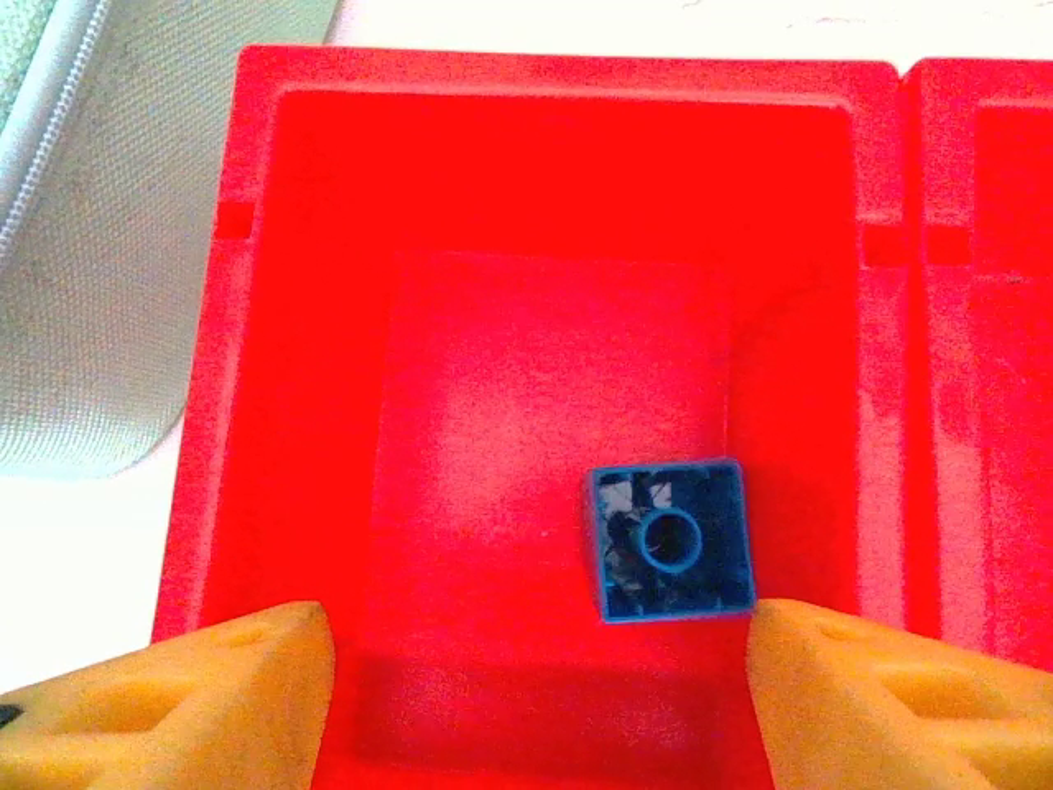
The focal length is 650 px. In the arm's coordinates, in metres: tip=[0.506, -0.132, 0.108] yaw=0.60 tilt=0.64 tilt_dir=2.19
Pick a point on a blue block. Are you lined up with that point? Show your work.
Blue block: pixel (667, 522)
Spot straight below the gripper: (544, 580)
Offset right in the picture ≈ 0.027 m
Offset up in the picture ≈ 0.015 m
Picture right, in the arm's axes = (cos(yaw), sin(yaw)) = (cos(0.60), sin(0.60)) = (0.825, 0.565)
Picture up, in the arm's axes = (-sin(yaw), cos(yaw)) = (-0.565, 0.825)
Move = offset right × picture right + offset up × picture up = 0.027 × (0.825, 0.565) + 0.015 × (-0.565, 0.825) = (0.014, 0.028) m
Goal = tip + move = (0.506, -0.132) + (0.014, 0.028) = (0.520, -0.104) m
Length of the move = √(0.014² + 0.028²) = 0.031 m
Lined up (within 0.02 m)? 0.031 ≥ 0.02, so no
